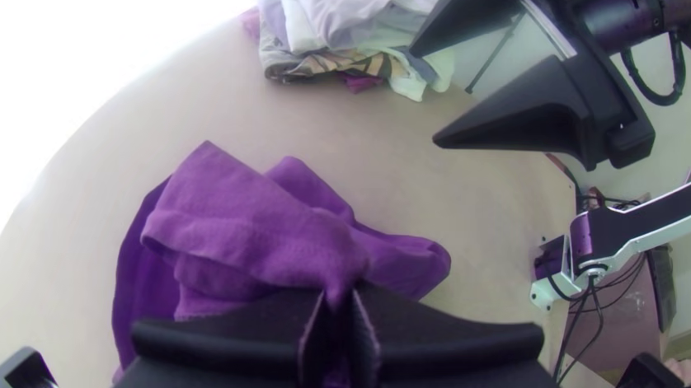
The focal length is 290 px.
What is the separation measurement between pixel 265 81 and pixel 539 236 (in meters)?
0.467

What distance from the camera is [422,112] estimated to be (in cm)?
41.1

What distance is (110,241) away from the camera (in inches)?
8.60

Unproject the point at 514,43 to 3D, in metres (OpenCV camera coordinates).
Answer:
(0.614, -0.553, 0.789)

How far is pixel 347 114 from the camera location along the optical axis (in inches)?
14.51

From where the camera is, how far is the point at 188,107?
1.037 feet

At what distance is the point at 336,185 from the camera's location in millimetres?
314

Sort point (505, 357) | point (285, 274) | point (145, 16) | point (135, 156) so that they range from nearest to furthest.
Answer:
point (505, 357)
point (285, 274)
point (135, 156)
point (145, 16)

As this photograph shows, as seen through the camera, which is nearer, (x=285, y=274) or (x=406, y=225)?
(x=285, y=274)

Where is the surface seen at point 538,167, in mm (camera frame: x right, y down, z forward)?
(357, -53, 439)

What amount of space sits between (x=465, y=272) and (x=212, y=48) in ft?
1.599

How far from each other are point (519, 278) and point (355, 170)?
26.1cm

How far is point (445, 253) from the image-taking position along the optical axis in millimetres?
243

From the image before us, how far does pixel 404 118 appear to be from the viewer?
0.394 metres

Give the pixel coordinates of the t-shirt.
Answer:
(250, 237)

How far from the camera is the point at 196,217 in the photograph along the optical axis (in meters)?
0.098

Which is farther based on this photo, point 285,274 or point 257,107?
point 257,107

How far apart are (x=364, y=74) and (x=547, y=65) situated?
339 millimetres
